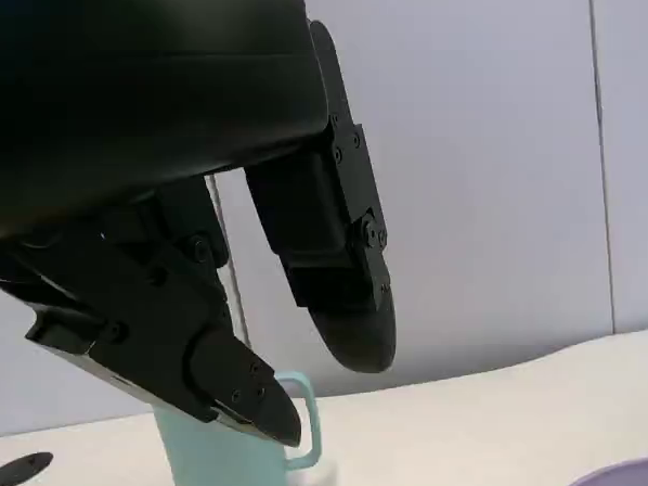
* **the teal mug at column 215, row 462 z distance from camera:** 10in.
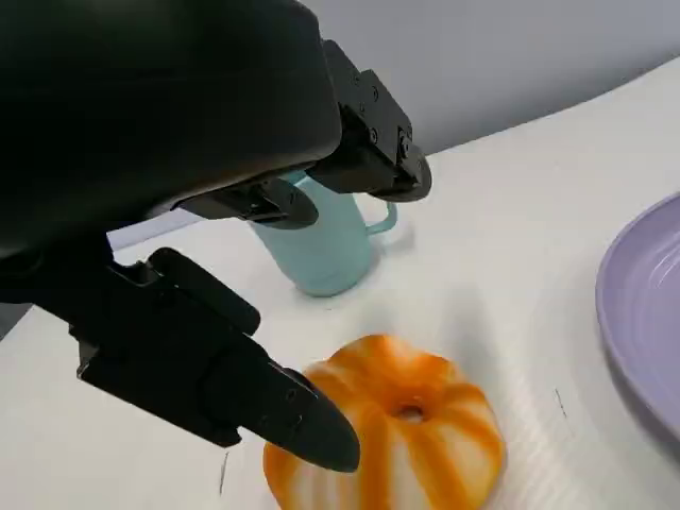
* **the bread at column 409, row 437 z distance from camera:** 7in.
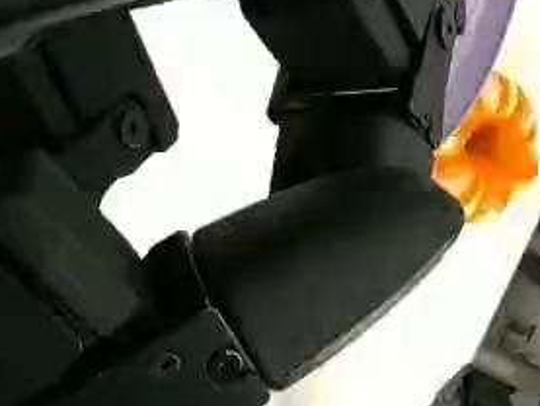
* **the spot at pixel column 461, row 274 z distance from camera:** 25in.
